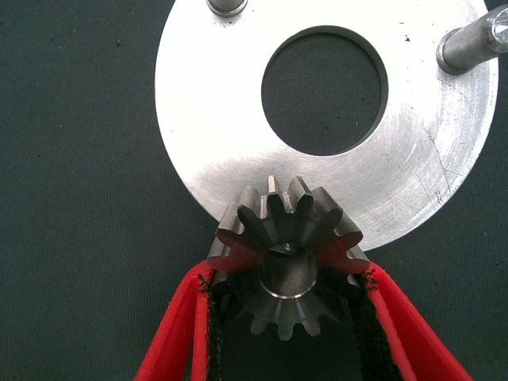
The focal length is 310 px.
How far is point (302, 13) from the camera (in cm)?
11.9
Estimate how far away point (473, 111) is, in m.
0.123
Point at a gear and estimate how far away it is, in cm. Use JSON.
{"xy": [282, 240], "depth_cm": 7.7}
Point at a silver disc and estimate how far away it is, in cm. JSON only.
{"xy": [421, 150], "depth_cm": 12.6}
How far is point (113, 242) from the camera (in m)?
0.142
